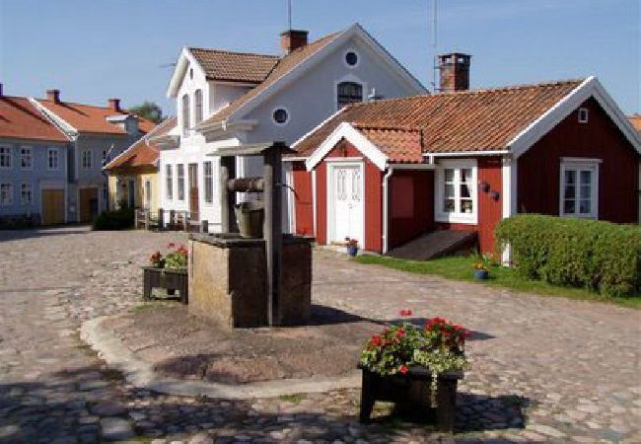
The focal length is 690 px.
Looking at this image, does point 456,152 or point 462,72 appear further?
point 462,72

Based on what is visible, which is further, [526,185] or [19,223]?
[19,223]

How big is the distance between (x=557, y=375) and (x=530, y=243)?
262 inches

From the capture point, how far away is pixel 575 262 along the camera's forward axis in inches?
501

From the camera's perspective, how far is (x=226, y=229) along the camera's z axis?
32.6 feet

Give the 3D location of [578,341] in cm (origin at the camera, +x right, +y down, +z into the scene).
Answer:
(337, 157, 902)

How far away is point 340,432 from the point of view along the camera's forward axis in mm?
5391

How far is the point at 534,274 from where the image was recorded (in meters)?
13.9

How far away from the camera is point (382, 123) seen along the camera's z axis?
21047 mm

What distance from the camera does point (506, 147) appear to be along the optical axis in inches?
628

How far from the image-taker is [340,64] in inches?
987

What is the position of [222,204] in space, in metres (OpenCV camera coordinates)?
(-1.41, -0.25, 9.94)

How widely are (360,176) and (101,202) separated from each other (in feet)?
101

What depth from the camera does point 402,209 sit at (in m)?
18.0

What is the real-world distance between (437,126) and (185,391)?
14351mm

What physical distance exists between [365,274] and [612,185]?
8.17 metres

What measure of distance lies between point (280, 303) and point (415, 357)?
10.4 feet

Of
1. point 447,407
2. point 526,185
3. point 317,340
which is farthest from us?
point 526,185

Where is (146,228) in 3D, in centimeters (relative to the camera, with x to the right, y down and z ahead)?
(-799, 29, 3169)

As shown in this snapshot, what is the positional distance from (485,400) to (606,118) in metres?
14.0

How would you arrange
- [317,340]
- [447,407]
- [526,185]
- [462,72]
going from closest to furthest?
[447,407] → [317,340] → [526,185] → [462,72]

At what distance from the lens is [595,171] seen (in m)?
18.4
